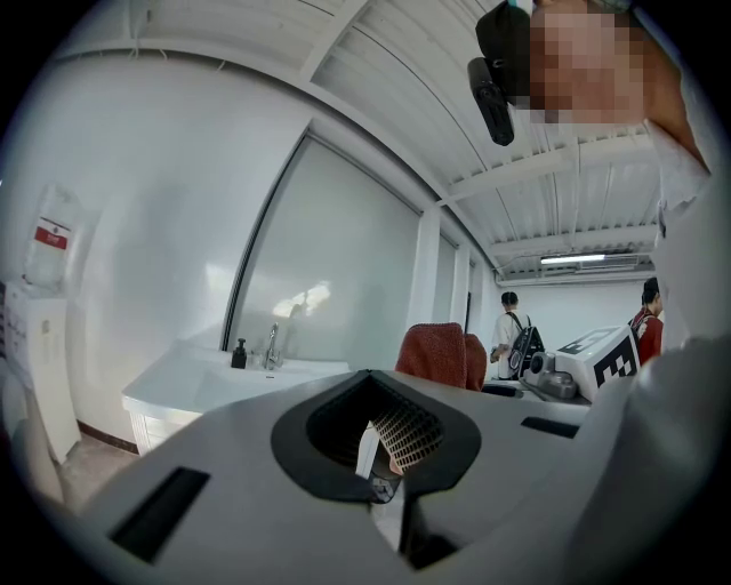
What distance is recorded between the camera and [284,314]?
1.078 m

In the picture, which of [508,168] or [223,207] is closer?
[223,207]

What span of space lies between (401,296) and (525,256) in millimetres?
3358

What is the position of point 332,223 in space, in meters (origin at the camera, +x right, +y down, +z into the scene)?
(-0.278, -0.548, 1.324)

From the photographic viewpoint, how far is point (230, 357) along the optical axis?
718 mm

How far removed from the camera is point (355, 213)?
147.2 cm

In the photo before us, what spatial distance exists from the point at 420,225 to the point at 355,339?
1623 mm

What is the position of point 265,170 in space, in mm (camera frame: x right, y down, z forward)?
(-636, -752, 854)

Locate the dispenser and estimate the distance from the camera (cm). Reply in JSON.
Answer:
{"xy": [239, 355], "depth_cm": 69.0}

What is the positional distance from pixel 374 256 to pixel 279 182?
1.001 meters

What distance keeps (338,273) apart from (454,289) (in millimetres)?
2045

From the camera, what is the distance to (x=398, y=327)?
1763 millimetres

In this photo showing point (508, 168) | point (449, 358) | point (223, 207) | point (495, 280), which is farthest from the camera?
point (495, 280)

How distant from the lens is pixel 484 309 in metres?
3.050

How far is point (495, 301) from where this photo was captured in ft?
12.149

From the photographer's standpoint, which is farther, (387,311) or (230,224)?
(387,311)

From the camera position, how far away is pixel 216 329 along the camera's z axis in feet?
2.310

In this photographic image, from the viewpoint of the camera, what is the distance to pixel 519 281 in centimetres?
348.3
